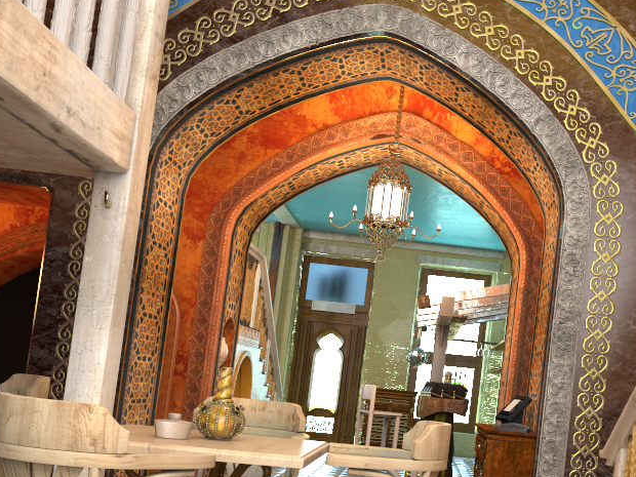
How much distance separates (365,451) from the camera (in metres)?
4.45

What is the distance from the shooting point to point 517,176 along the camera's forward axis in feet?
35.7

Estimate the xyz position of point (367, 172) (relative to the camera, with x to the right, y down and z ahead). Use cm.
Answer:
(73, -96, 1329)

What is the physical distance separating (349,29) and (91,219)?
10.5 ft

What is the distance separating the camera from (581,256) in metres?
7.37

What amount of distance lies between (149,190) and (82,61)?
3020 millimetres

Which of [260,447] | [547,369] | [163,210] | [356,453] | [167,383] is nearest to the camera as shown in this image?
[260,447]

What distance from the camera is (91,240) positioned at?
5.74 m

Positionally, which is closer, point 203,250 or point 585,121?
point 585,121

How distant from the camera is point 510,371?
1042cm

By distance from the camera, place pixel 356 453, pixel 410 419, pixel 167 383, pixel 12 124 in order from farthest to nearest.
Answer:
pixel 410 419
pixel 167 383
pixel 12 124
pixel 356 453

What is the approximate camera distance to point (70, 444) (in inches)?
122

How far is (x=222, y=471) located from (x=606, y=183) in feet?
15.2

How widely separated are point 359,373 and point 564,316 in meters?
11.5

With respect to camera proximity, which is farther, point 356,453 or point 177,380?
point 177,380

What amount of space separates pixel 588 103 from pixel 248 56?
9.77 ft

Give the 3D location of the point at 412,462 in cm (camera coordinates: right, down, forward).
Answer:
(43, 99, 382)

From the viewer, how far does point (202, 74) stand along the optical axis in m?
8.02

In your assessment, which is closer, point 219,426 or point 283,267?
point 219,426

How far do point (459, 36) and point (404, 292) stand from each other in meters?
11.2

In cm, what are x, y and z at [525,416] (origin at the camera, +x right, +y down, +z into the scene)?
(203, 173, 824)

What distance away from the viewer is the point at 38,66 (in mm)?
4520

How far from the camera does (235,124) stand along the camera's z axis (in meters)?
8.96
